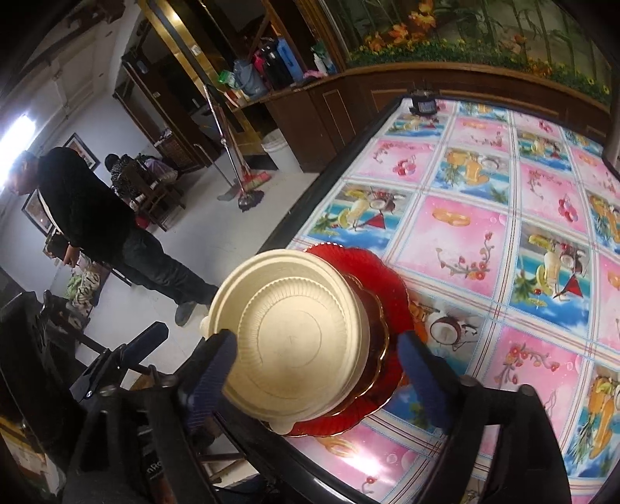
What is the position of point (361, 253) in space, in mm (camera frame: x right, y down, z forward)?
(48, -14, 247)

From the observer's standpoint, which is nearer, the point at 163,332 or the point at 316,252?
the point at 163,332

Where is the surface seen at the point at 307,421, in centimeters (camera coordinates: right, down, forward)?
(-0.8, 13.4, 17.6)

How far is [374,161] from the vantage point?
40.4 centimetres

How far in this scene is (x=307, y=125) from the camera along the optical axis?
56.00 inches

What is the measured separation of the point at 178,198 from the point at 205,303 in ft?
7.129

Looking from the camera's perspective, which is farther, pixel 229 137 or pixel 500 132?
pixel 229 137

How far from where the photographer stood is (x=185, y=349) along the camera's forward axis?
136.5 cm

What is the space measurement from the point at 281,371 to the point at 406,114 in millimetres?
605

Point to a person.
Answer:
[97,221]

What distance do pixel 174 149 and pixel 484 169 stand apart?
4241 mm

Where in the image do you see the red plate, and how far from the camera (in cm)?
[371,271], 23.8 cm

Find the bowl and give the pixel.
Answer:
(294,337)

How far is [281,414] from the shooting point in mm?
163

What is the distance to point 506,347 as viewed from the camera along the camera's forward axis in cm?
17.1

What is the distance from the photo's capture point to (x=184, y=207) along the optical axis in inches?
104.86

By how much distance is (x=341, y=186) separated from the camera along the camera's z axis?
0.398 metres

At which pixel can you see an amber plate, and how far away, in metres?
(378, 341), 0.208 metres

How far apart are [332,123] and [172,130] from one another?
286.9cm

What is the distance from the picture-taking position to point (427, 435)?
0.160 metres

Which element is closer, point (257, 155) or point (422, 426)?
point (422, 426)
